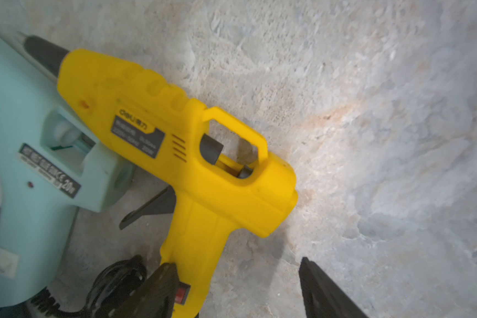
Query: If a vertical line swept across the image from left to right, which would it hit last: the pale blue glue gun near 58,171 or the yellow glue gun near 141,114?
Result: the yellow glue gun
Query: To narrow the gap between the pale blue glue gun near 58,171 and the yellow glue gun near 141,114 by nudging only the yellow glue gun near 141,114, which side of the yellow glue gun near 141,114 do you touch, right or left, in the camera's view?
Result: right
